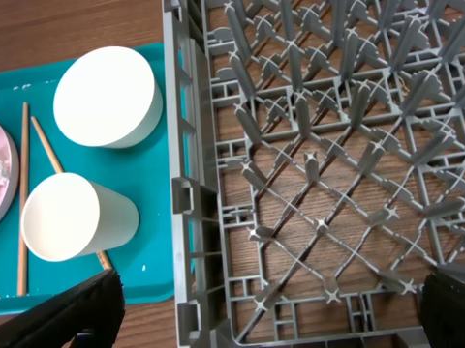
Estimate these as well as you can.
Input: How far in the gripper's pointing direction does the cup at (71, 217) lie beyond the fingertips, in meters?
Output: About 0.165 m
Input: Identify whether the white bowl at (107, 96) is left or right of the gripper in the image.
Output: Left
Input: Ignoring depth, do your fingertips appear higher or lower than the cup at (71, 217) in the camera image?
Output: Lower
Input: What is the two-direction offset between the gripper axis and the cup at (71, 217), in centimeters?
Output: 18.1 cm to the left, 8.2 cm down
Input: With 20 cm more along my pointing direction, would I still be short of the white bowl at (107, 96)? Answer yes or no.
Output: Yes
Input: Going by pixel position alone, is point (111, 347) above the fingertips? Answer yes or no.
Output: No
